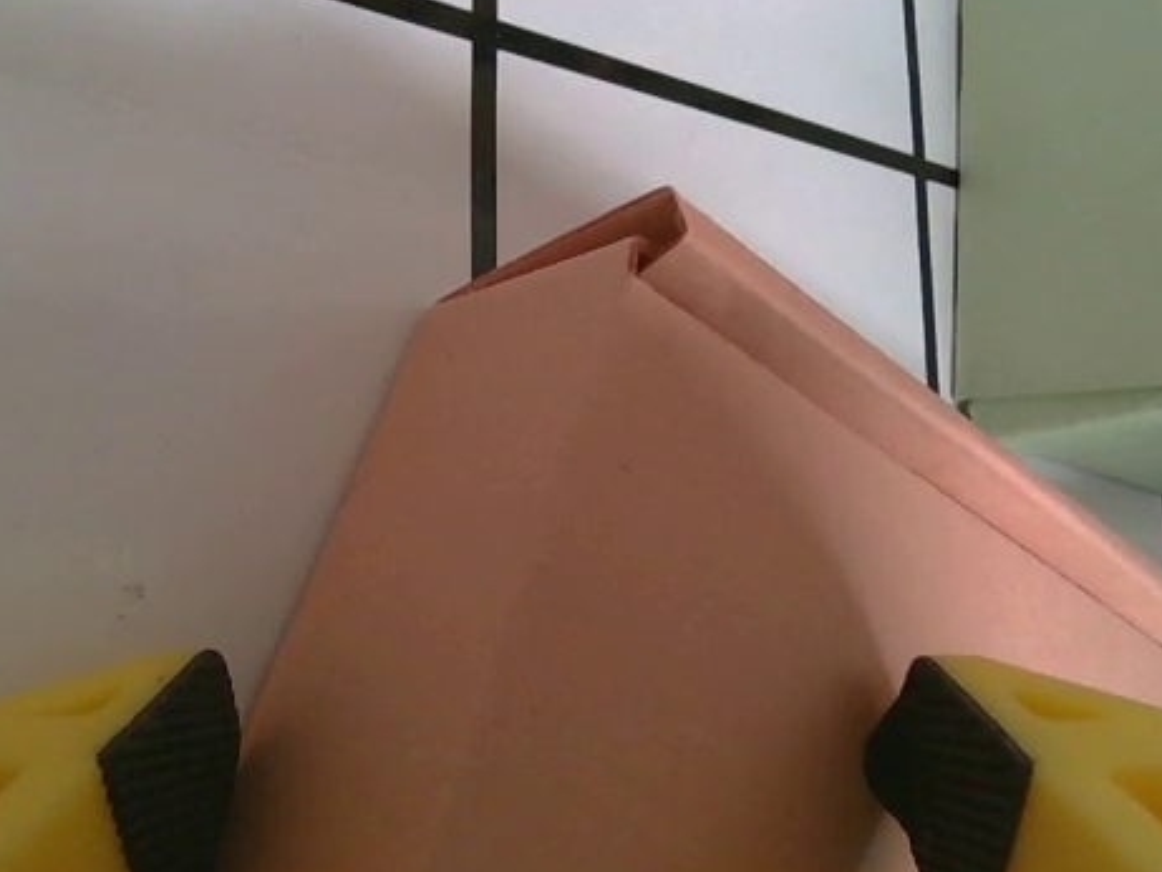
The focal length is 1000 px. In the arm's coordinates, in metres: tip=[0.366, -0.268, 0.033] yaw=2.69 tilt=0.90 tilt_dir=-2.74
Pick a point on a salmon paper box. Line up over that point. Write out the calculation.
Salmon paper box: at (661, 527)
Spot straight below the gripper: (567, 701)
Error right in the image: about 0.000 m
Error up in the image: about 0.017 m
Image right, in the arm's axes = (cos(yaw), sin(yaw)) = (cos(2.69), sin(2.69)) = (-0.900, 0.436)
Image up, in the arm's axes = (-sin(yaw), cos(yaw)) = (-0.436, -0.900)
Move = error right * image right + error up * image up = 0.000 * (-0.900, 0.436) + 0.017 * (-0.436, -0.900) = (-0.007, -0.015) m
Target = tip + move = (0.366, -0.268) + (-0.007, -0.015) = (0.359, -0.283) m
Length of the move = sqrt((-0.007)^2 + (-0.015)^2) = 0.017 m
Lined up already (within 0.02 m)? 0.017 < 0.02, so yes
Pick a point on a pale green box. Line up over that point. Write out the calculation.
Pale green box: at (1158, 301)
Spot straight below the gripper: (567, 701)
Error right in the image: about 0.112 m
Error up in the image: about 0.051 m
Image right, in the arm's axes = (cos(yaw), sin(yaw)) = (cos(2.69), sin(2.69)) = (-0.900, 0.436)
Image up, in the arm's axes = (-sin(yaw), cos(yaw)) = (-0.436, -0.900)
Move = error right * image right + error up * image up = 0.112 * (-0.900, 0.436) + 0.051 * (-0.436, -0.900) = (-0.123, 0.003) m
Target = tip + move = (0.366, -0.268) + (-0.123, 0.003) = (0.243, -0.265) m
Length of the move = sqrt((-0.123)^2 + 0.003^2) = 0.123 m
Lined up already (within 0.02 m)? 0.123 >= 0.02, so no
